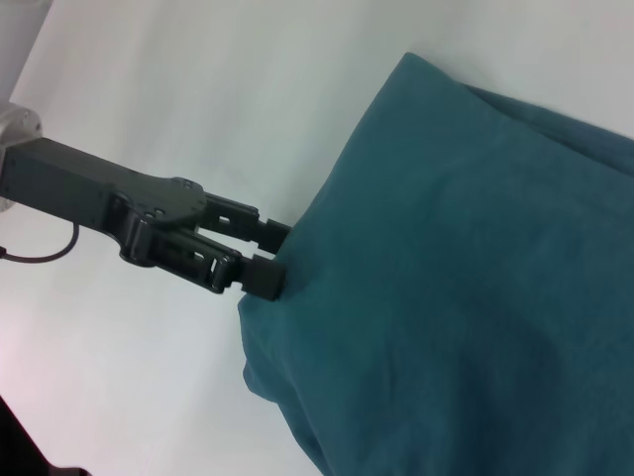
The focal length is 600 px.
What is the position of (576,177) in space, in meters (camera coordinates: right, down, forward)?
(0.117, -0.029, 0.280)

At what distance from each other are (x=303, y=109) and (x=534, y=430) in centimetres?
25.8

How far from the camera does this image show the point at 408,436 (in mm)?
274

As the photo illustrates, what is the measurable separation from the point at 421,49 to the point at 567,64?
0.306 feet

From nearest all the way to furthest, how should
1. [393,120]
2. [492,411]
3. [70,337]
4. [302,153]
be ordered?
[492,411] < [393,120] < [302,153] < [70,337]

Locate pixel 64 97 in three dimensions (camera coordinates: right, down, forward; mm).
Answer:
(-282, -156, 663)

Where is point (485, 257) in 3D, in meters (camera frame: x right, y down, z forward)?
(0.079, 0.008, 0.290)

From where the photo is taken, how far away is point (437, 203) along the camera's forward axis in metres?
0.311

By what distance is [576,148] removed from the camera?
285mm

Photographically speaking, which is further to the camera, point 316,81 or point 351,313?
point 316,81

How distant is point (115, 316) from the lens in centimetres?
49.3

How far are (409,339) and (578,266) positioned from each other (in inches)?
3.24

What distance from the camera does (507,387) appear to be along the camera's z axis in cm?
26.8

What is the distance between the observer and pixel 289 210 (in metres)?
0.399

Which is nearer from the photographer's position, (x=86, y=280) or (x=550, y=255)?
(x=550, y=255)

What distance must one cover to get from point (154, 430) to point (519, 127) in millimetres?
313

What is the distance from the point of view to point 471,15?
13.95 inches

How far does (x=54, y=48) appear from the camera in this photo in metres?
0.714

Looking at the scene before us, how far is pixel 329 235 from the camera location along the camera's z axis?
0.331m

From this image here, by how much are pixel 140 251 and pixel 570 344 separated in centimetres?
19.3

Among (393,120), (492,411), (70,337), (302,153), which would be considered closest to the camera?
(492,411)

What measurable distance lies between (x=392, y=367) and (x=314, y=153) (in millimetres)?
171

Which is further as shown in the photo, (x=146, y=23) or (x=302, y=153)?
(x=146, y=23)
